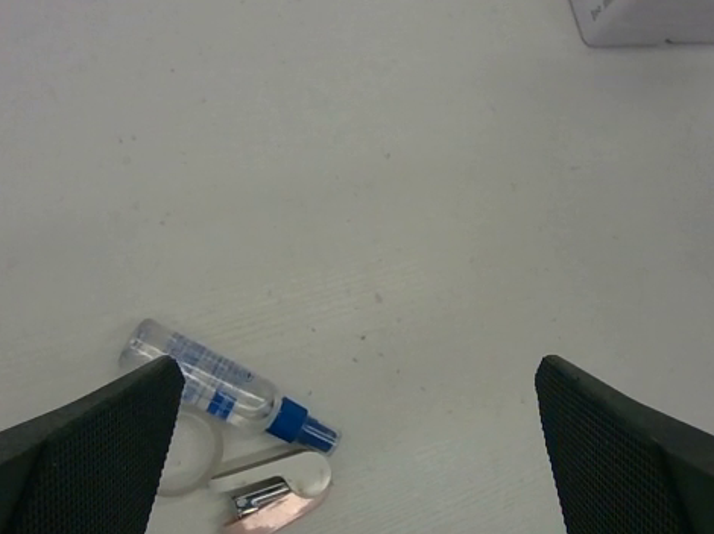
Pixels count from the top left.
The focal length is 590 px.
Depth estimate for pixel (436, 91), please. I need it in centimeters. 45.5 cm
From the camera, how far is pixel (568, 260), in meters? 0.445 m
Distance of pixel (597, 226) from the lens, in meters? 0.462 m
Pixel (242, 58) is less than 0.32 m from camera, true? nope
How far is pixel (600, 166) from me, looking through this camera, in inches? 18.9 in
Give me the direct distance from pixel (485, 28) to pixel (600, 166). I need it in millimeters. 147 mm
